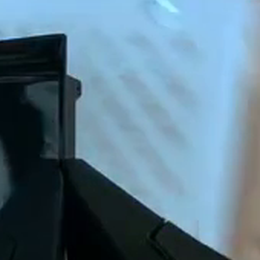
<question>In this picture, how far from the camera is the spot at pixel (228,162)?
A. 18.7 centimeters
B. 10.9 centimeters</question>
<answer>A</answer>
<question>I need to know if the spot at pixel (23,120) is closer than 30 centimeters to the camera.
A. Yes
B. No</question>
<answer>A</answer>
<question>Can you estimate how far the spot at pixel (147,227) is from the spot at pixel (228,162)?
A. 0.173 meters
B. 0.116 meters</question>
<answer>B</answer>
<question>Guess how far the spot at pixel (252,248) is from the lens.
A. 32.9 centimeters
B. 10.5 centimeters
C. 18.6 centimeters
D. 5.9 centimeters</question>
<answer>A</answer>
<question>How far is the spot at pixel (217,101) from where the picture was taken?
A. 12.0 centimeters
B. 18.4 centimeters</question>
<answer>B</answer>
